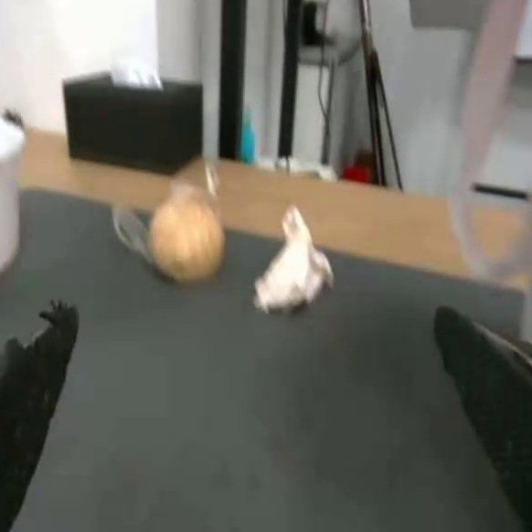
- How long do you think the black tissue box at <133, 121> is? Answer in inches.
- Roughly 9.0 in at its longest.
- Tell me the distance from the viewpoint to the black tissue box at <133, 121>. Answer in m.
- Roughly 0.703 m.
